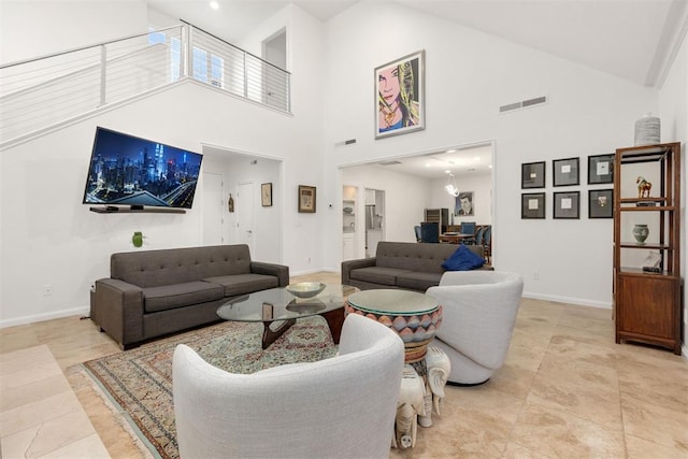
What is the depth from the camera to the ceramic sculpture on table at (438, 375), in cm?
168.4
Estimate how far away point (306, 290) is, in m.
2.995
